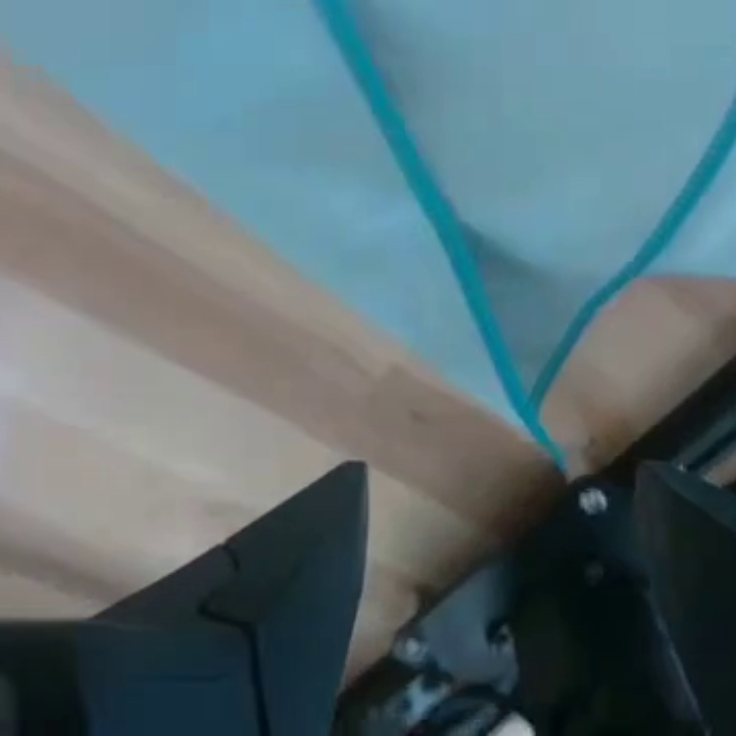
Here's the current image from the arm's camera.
The gripper's remaining advance to be level with the light blue cloth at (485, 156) is 110 millimetres.
Seen from the hand camera, aiming at the light blue cloth calls for a shift up.
